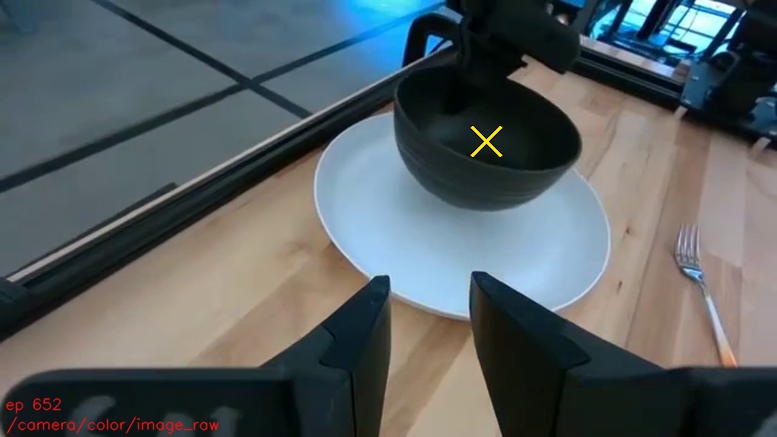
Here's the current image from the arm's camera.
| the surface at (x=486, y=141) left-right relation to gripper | right |
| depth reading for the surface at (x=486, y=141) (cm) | 34.7 |
